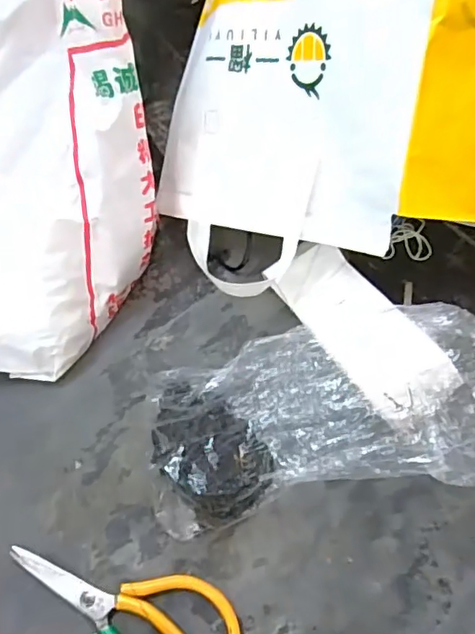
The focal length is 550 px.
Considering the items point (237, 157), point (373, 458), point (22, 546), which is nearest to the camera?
point (373, 458)

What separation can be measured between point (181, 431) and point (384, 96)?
0.317 metres

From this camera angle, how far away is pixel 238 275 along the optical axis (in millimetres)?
580

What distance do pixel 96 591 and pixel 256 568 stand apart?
130 millimetres

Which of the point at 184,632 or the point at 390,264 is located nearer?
the point at 184,632

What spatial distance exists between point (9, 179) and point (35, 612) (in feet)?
1.161

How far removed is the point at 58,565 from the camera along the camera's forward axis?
0.454m

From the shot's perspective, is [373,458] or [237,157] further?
[237,157]

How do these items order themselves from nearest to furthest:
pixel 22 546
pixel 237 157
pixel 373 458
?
pixel 373 458 → pixel 22 546 → pixel 237 157

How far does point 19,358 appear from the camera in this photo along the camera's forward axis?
515mm

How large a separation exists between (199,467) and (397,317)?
0.722 feet

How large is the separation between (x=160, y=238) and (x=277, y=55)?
220mm

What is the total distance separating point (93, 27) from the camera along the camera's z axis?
0.425 meters

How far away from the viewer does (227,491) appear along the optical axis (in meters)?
0.419

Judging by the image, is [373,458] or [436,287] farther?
[436,287]

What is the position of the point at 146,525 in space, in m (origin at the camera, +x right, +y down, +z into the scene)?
(-0.078, 0.179, 0.474)

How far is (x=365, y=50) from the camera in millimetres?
441

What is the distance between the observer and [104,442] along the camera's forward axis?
1.671 ft

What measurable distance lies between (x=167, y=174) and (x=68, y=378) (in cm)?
24.2

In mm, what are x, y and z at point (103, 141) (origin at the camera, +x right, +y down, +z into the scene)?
(-110, -144, 461)

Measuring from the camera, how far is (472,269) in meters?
0.562

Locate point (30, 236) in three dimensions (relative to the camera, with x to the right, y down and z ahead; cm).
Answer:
(-18.0, -7.0, 49.0)

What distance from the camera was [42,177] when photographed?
1.573ft
